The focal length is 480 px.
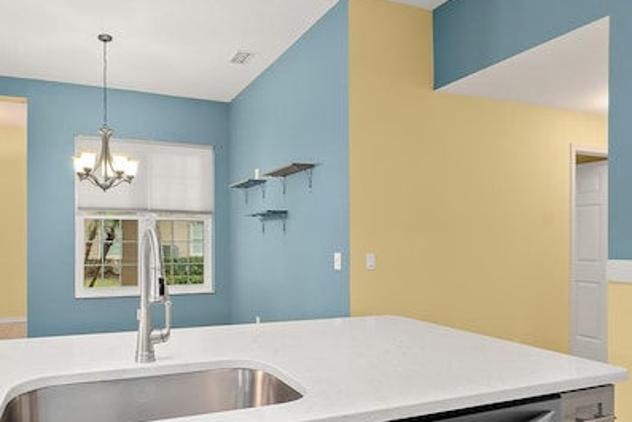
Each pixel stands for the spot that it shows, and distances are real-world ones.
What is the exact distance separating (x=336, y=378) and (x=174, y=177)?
166 inches

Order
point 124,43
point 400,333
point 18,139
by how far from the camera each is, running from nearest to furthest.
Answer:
1. point 400,333
2. point 124,43
3. point 18,139

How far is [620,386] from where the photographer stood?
2.54 metres

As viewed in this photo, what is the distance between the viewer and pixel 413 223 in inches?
130

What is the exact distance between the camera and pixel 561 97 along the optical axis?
3.80 metres

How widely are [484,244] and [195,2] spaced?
260cm

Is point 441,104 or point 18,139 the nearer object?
point 441,104

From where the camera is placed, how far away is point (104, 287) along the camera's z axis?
461 centimetres

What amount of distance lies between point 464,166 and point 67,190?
3605 mm

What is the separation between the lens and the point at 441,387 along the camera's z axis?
43.8 inches

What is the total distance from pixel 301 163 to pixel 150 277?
7.55 feet

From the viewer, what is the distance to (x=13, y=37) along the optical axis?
3.45m

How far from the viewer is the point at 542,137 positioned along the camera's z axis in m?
3.96

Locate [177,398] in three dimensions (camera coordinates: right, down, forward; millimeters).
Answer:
(-396, 536, 1283)

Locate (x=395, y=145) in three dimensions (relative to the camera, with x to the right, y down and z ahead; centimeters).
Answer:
(50, -42, 329)

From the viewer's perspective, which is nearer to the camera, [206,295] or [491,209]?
[491,209]

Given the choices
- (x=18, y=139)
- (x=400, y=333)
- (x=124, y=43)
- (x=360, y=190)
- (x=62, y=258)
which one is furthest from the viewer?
(x=18, y=139)

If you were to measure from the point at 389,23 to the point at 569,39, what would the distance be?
1076 millimetres

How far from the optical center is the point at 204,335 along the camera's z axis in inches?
64.4

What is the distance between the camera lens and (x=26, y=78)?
14.1 feet

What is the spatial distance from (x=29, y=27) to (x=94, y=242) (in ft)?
6.92

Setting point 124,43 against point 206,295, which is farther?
point 206,295

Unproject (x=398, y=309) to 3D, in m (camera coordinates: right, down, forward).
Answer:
(0.52, 0.66, 3.20)
